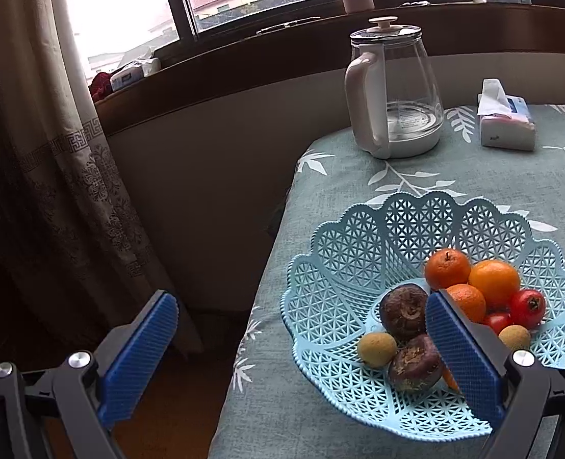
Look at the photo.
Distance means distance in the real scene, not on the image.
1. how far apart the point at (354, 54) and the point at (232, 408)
Roughly 45.3 centimetres
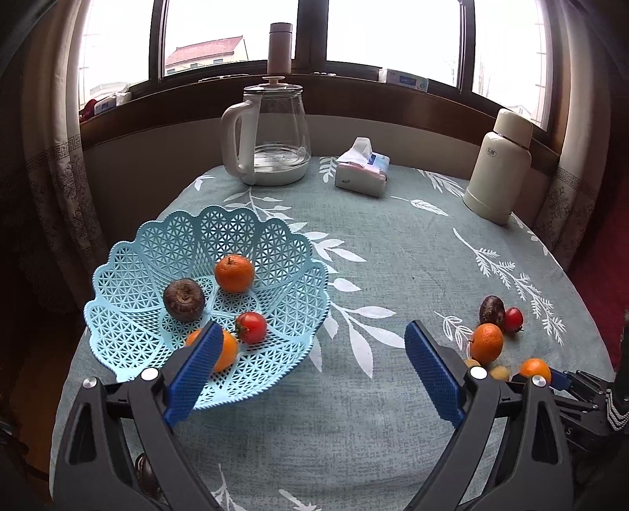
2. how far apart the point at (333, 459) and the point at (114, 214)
Roughly 102.9 centimetres
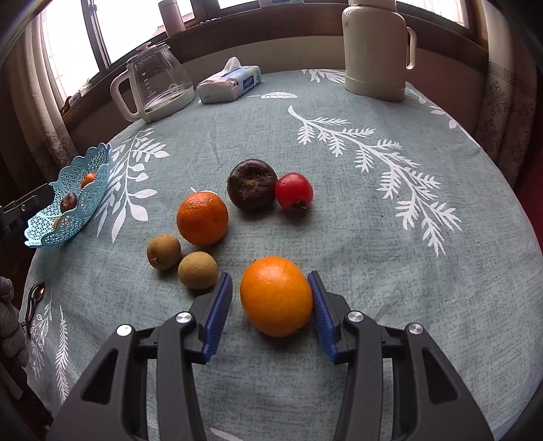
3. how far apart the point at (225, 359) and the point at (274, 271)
Roughly 6.0 centimetres
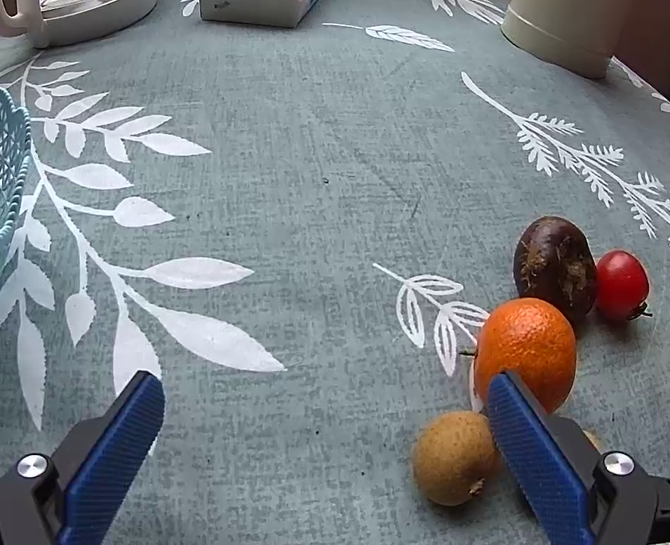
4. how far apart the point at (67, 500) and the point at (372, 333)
Roughly 11.3 centimetres
